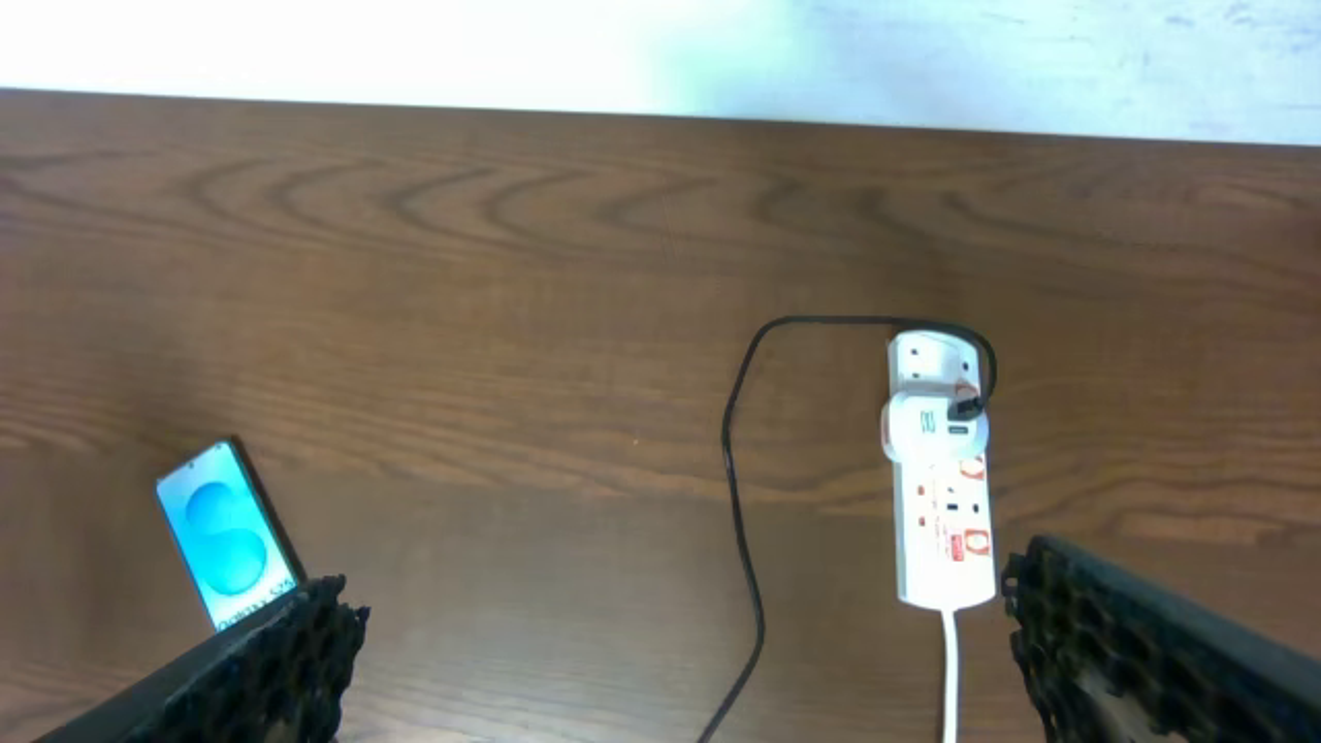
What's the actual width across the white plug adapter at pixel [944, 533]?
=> 6.7 centimeters
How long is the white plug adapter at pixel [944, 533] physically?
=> 20.3 centimeters
